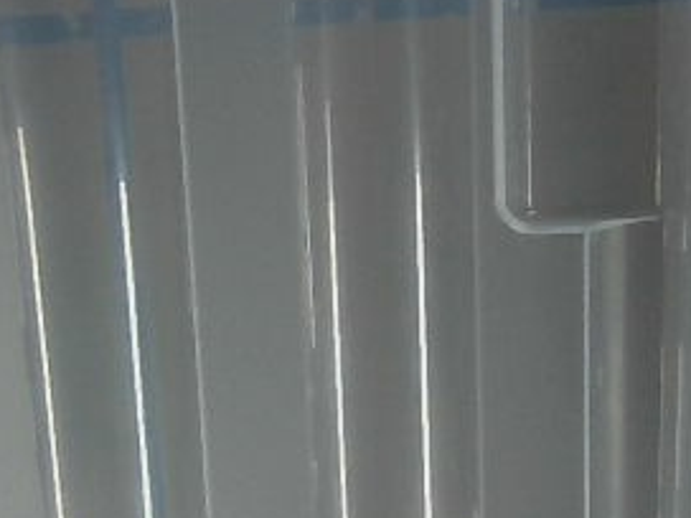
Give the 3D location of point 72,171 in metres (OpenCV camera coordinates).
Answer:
(-0.099, -0.031, 0.436)

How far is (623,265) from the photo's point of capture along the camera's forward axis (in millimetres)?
422

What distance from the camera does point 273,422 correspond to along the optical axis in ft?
1.48

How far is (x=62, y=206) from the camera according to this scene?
0.44m

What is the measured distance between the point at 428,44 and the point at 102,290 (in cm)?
15.0

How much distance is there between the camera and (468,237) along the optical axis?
0.44 meters

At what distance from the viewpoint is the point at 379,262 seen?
0.44 meters

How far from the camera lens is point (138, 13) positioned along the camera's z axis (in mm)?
429

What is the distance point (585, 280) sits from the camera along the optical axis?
430 mm

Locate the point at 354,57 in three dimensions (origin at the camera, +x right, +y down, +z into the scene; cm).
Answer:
(0.3, -7.2, 43.3)

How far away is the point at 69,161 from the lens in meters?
0.44

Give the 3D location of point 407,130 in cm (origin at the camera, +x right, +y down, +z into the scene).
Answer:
(2.3, -4.7, 43.7)

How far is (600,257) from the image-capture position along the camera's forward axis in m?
0.43
